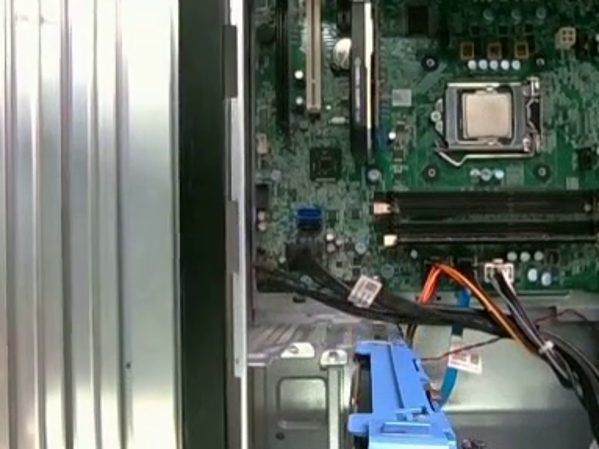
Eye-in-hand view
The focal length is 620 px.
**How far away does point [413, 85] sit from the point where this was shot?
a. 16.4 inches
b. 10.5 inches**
a

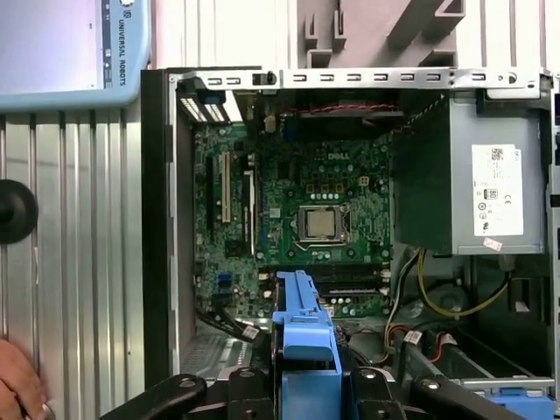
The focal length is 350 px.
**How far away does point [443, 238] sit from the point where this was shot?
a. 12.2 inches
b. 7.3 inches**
a

